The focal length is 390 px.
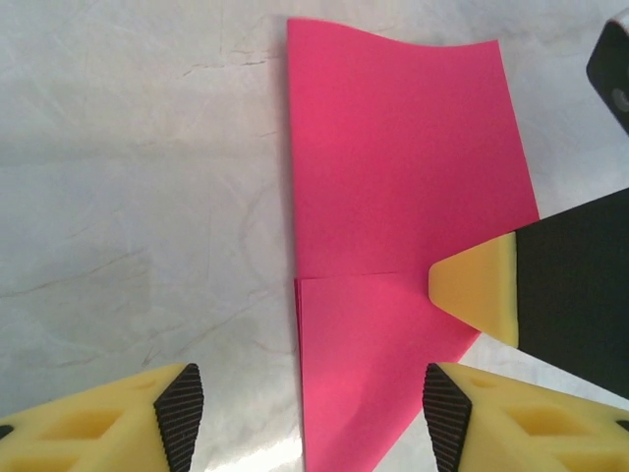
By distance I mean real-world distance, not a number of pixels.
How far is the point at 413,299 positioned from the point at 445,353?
2.8cm

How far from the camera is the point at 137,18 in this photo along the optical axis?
0.411 ft

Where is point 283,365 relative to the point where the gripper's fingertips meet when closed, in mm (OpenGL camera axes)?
(-10, -10, -44)

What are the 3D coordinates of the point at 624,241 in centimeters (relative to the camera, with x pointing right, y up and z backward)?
(8.4, -0.1, -10.2)

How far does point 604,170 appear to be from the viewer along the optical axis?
26.0 centimetres

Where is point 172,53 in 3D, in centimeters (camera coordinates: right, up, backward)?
(-4.6, 6.2, -13.0)

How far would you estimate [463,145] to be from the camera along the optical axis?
180mm

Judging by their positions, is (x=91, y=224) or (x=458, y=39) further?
(x=458, y=39)

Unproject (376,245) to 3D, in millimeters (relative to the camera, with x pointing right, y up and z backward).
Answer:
(28, -3, -157)

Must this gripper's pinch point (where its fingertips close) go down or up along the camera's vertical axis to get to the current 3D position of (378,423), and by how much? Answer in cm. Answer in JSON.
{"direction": "down", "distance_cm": 3.7}

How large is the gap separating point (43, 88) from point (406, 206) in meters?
0.134

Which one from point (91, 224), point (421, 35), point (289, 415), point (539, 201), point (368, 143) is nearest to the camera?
point (91, 224)

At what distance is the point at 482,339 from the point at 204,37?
0.178 m

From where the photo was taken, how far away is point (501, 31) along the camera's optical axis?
220 mm

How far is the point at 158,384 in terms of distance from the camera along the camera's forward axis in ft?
0.254

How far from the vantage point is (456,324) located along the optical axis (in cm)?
16.8

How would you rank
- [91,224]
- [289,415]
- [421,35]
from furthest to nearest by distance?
1. [421,35]
2. [289,415]
3. [91,224]

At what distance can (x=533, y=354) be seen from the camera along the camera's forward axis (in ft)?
0.365

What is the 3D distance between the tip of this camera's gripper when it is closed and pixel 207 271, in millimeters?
55

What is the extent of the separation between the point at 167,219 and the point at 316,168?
0.059 metres

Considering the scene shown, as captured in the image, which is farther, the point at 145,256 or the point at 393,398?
the point at 393,398

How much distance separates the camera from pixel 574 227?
10.8 centimetres

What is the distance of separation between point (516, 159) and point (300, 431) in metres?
0.162

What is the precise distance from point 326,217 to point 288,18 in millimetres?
81

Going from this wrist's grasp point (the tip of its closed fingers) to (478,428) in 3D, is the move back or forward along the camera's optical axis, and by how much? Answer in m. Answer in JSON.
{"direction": "back", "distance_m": 0.027}

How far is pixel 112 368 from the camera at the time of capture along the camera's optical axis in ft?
0.367

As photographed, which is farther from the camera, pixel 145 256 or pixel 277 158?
pixel 277 158
